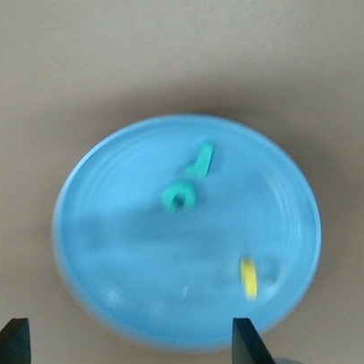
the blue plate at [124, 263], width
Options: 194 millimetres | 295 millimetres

194 millimetres

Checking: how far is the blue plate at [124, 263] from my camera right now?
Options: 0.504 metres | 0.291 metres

0.291 metres

